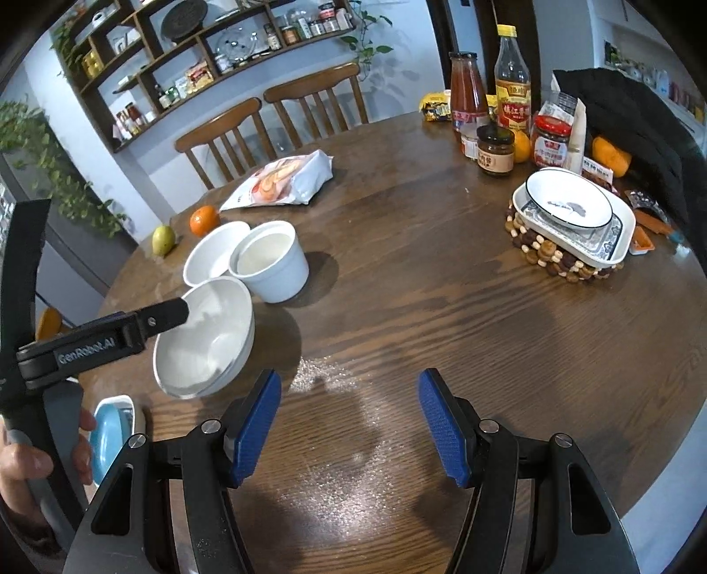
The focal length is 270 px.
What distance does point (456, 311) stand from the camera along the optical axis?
24.6 cm

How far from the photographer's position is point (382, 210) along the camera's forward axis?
0.359 m

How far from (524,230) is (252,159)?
47.19 inches

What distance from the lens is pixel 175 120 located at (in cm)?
93.1

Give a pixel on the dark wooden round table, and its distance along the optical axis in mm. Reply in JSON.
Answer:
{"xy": [442, 309], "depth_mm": 252}

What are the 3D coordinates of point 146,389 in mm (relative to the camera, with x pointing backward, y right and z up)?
(-295, -291, -124)

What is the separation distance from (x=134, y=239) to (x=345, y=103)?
1378mm

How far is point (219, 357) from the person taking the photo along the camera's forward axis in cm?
28.2

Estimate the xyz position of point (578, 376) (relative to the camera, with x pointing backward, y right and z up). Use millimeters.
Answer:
(-173, 201, -66)

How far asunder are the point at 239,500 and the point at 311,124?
1.311 m

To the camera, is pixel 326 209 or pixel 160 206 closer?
pixel 326 209

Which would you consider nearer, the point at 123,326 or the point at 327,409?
the point at 123,326

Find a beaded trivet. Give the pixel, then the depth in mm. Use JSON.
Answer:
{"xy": [546, 251], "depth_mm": 222}

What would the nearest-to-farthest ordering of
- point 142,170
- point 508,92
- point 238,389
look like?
point 238,389 → point 508,92 → point 142,170

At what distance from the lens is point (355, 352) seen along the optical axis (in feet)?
0.825

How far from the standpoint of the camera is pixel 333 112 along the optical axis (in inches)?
41.60

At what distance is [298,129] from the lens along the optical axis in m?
1.091

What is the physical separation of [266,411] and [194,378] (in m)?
0.220

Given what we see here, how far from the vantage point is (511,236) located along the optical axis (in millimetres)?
277
